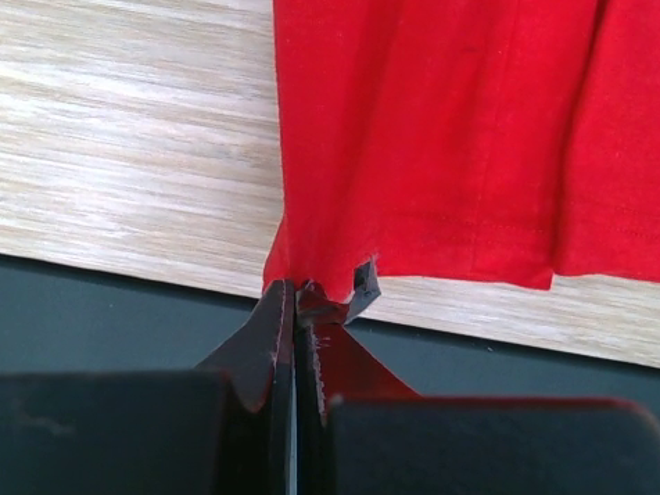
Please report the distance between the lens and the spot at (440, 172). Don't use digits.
eighteen centimetres

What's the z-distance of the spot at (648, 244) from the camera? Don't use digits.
nineteen centimetres

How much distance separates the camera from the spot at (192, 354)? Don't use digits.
twenty-one centimetres

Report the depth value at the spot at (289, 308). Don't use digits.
thirteen centimetres

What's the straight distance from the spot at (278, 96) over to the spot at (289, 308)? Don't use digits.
nine centimetres

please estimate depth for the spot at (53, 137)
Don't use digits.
nineteen centimetres

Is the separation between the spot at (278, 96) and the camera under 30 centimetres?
yes

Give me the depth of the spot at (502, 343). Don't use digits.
twenty-one centimetres

